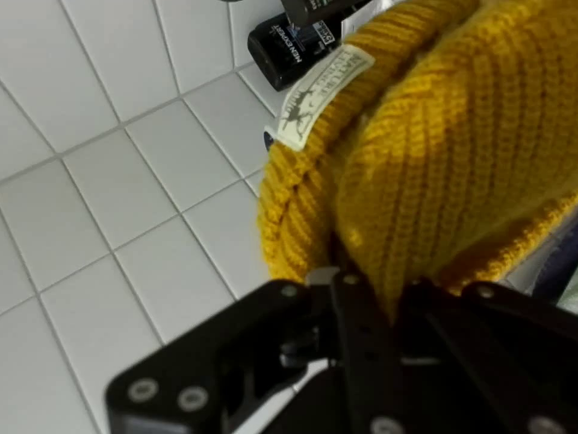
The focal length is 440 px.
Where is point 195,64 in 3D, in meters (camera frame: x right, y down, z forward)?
(-0.106, -0.172, 0.497)

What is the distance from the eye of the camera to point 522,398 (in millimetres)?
76

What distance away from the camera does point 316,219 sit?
0.476 ft

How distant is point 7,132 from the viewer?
42.0 cm

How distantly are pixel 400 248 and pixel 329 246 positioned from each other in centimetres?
2.9

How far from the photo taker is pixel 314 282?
136 mm

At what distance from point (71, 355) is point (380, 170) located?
1.209ft

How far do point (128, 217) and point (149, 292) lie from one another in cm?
8.4

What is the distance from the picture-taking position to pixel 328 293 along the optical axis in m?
0.128

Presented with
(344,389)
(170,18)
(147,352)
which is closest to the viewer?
(344,389)

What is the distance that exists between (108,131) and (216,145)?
0.123 meters

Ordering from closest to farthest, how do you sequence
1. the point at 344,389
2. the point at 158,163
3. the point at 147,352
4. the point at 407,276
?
the point at 344,389 < the point at 407,276 < the point at 147,352 < the point at 158,163

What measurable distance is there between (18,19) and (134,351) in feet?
0.959

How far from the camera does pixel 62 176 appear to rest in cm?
46.5

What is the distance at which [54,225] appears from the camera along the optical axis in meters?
0.442

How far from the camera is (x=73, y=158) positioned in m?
0.475

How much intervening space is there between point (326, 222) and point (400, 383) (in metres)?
0.071

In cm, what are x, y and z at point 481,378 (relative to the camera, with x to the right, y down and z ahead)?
(3.6, 3.0, 8.4)

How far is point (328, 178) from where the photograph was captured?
14.3 cm

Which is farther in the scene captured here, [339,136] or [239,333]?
[339,136]

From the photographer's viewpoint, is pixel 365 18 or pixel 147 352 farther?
pixel 365 18

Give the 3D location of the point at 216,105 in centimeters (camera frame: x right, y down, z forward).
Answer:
(-8.5, -13.0, 51.4)

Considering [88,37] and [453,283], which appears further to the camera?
[88,37]
